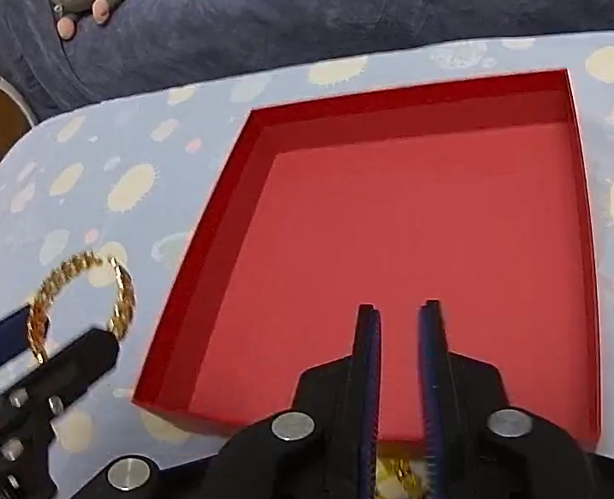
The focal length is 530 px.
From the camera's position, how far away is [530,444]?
71 millimetres

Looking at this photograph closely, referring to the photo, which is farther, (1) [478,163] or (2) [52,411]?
(1) [478,163]

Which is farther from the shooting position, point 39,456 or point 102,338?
point 102,338

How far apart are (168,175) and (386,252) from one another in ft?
0.832

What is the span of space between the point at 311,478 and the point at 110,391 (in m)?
0.332

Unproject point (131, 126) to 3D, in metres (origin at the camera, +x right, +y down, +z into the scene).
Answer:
(-0.211, -0.138, 0.592)

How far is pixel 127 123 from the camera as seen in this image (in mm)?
604

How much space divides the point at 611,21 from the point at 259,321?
74.3 cm

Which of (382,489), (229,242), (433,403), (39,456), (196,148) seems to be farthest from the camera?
(196,148)

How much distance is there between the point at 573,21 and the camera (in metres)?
0.721

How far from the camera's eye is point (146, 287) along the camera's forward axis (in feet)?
1.354

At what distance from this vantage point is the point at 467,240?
1.040 ft

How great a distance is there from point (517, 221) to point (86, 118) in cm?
58.3

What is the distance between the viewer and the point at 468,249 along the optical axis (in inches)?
12.33

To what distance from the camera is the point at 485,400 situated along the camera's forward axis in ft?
0.285

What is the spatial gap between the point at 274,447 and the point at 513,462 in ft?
0.118

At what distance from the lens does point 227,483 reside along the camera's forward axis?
71mm

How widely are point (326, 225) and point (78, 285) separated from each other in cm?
24.3

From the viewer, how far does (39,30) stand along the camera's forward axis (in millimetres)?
1120

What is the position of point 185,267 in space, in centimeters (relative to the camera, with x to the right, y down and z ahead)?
(-7.9, 1.2, 33.7)

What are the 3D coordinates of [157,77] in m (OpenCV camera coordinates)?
(-0.333, -0.357, 1.073)

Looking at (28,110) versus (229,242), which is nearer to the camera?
(229,242)

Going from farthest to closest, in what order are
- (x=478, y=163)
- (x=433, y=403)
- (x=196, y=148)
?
(x=196, y=148) > (x=478, y=163) > (x=433, y=403)
